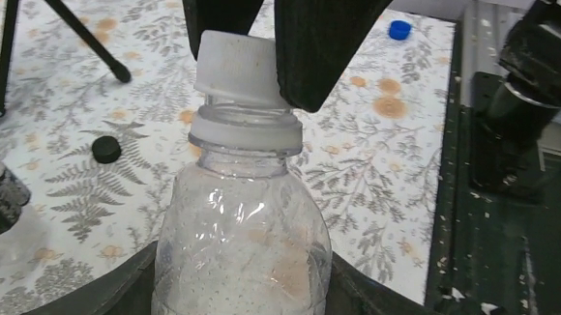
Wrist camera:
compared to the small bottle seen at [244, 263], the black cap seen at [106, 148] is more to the left in this shot.
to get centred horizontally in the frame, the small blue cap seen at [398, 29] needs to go left.
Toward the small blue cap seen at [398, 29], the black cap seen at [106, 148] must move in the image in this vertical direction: up.
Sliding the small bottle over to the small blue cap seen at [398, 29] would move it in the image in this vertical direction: up.
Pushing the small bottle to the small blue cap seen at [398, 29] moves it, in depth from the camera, farther
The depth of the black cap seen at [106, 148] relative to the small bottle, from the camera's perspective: farther.
